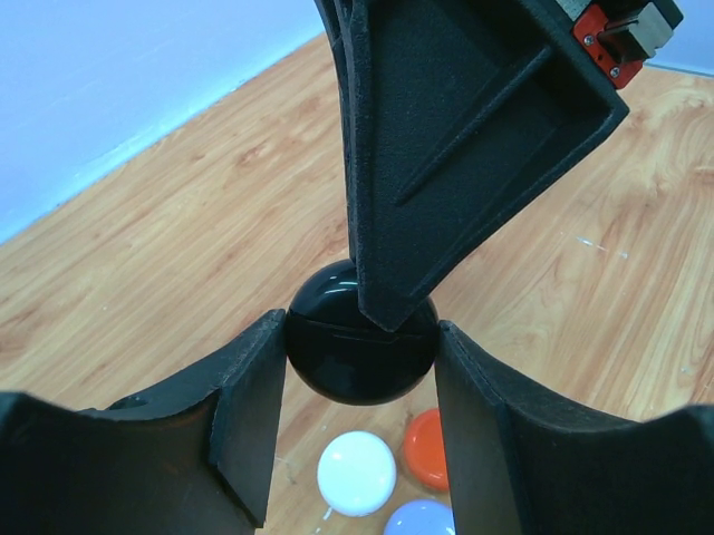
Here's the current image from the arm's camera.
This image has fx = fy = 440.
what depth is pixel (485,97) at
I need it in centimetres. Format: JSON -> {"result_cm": 10}
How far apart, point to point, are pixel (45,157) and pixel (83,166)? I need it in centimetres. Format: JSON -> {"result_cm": 4}
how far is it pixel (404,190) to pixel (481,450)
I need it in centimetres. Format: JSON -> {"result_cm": 6}
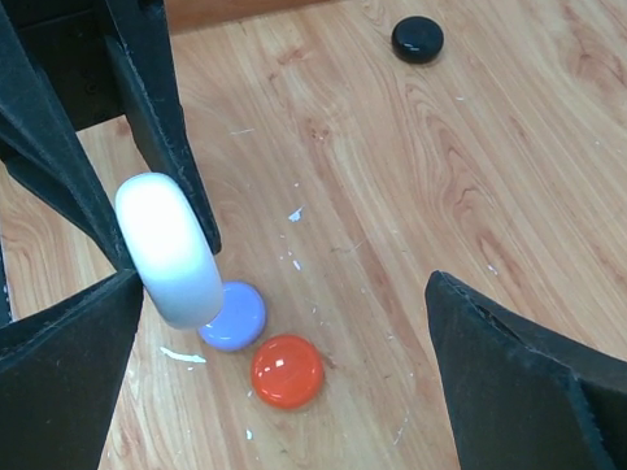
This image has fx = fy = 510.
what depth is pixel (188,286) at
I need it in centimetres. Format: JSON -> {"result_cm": 14}
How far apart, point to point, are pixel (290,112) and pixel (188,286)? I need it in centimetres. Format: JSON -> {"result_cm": 33}
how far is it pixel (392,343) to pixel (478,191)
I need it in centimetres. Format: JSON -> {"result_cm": 15}
